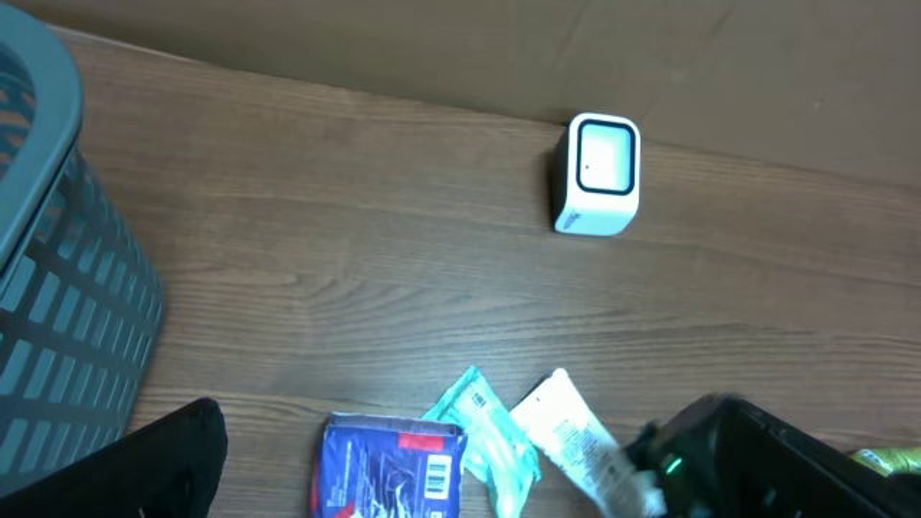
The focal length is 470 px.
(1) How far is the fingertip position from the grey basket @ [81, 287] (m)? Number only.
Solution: 0.303
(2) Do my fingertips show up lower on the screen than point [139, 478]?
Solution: no
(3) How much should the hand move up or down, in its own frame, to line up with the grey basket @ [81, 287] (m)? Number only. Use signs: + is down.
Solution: 0.068
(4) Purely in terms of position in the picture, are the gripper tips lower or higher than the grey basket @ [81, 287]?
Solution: lower
